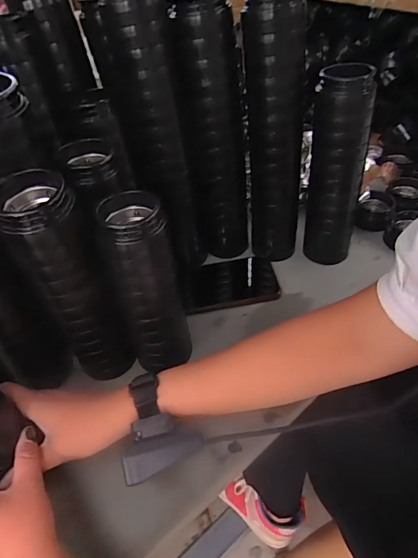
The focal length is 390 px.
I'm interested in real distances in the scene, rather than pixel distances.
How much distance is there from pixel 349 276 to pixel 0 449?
444mm

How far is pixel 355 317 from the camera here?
0.338 metres

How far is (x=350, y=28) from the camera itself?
31.13 inches

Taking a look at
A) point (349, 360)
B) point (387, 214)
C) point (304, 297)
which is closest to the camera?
point (349, 360)

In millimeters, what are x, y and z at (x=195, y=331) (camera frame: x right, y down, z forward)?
(-17, 64, 478)

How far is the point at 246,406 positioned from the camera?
35.9cm

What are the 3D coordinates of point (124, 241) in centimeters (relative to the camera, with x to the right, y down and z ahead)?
(-6.9, -3.0, 32.0)

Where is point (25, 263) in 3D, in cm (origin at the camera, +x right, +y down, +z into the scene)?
(-14.5, -1.2, 31.0)

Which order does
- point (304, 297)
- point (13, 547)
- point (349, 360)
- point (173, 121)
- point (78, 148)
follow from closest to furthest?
point (13, 547) → point (349, 360) → point (78, 148) → point (173, 121) → point (304, 297)

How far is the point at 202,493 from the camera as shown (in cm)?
36.0

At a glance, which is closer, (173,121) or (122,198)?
(122,198)

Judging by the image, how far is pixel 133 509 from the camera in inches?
13.86

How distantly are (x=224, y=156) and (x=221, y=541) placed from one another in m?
0.701

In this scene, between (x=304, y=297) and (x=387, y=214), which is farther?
(x=387, y=214)

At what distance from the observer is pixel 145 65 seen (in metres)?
0.382

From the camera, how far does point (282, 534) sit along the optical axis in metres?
0.705

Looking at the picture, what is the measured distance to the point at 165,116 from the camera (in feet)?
1.366

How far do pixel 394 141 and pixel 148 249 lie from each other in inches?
21.93

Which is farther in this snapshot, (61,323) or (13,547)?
(61,323)

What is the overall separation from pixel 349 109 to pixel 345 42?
53.1 centimetres

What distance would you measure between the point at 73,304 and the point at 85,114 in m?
0.196

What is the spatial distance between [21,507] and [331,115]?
1.480 feet

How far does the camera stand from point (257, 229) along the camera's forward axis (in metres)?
0.531
